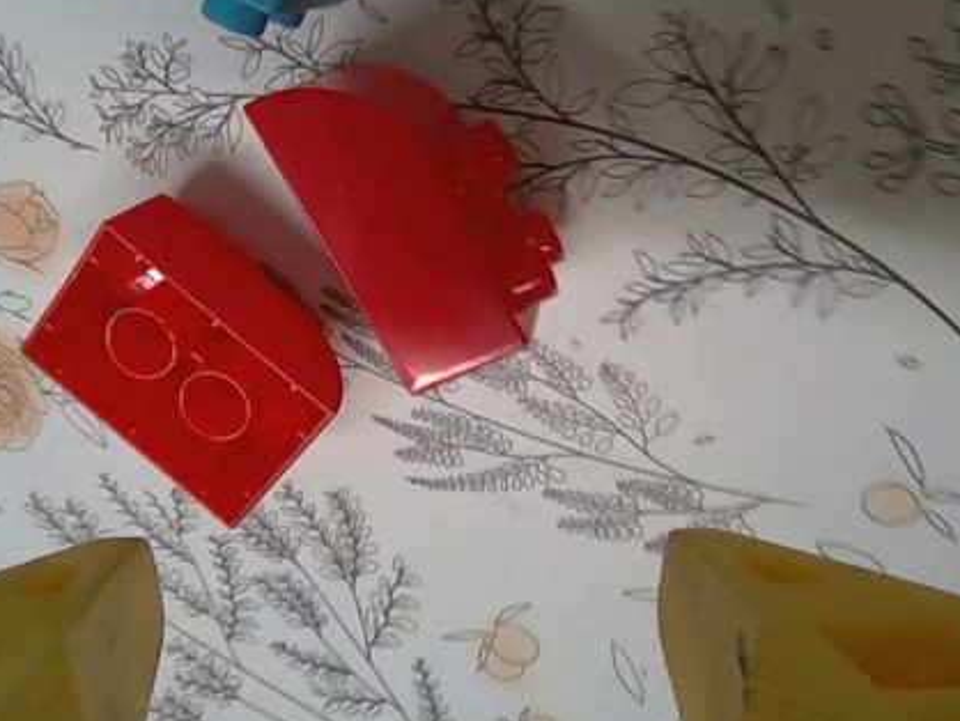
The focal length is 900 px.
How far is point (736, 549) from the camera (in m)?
0.08
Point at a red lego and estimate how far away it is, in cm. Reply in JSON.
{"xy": [171, 336], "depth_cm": 14.7}
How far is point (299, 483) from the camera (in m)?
0.17
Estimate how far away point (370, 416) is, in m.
0.17
